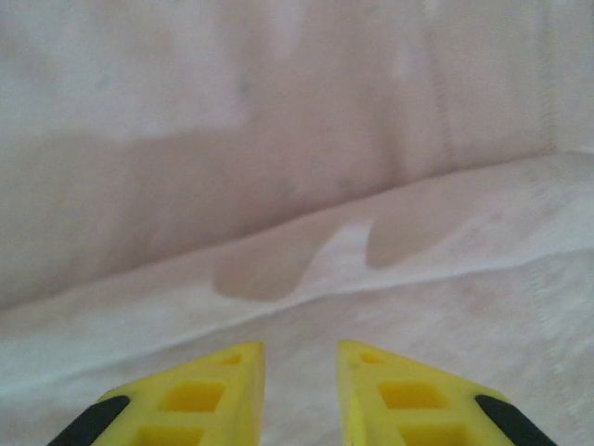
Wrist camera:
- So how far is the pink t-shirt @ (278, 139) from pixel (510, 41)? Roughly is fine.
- About 9 cm.
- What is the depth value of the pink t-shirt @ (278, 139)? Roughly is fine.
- About 11 cm.
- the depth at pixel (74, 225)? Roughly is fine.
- About 10 cm.
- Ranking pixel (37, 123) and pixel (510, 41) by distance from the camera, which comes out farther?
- Pixel (510, 41).
